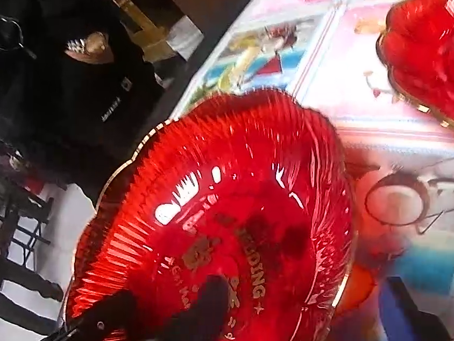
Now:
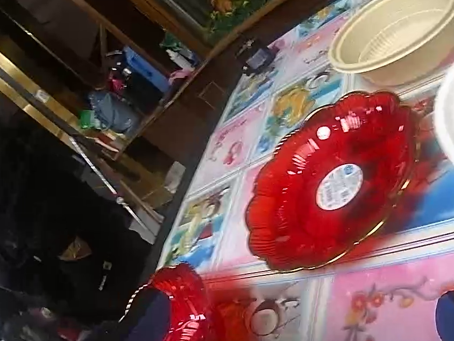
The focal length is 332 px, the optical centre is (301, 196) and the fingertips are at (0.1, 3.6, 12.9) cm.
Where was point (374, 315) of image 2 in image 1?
out of view
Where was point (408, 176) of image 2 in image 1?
out of view
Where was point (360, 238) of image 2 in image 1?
out of view
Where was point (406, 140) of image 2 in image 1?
out of view
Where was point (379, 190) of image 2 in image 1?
out of view
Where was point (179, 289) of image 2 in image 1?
[283, 117]
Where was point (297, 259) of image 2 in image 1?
out of view
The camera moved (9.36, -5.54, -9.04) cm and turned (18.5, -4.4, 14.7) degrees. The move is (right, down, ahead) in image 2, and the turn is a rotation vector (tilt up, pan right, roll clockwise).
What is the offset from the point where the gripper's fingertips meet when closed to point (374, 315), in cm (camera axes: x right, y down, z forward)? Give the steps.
Same point in image 1: out of view, so can't triangulate
Depth by eye ≈ 18.3 cm
Right of the camera ≈ 4.3 cm
Down from the camera ≈ 7.0 cm
Offset = (right, down, depth) − fingertips = (4.3, 7.0, 18.3) − (0.1, 3.6, 12.9) = (4.2, 3.4, 5.4) cm
Between the fingers? no
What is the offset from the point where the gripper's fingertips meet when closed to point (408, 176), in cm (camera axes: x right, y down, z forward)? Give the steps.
Same point in image 1: out of view, so can't triangulate
Depth by eye ≈ 18.9 cm
Right of the camera ≈ 6.3 cm
Down from the camera ≈ -1.1 cm
Offset = (right, down, depth) − fingertips = (6.3, -1.1, 18.9) − (0.1, 3.6, 12.9) = (6.2, -4.7, 6.0) cm
Between the fingers? no
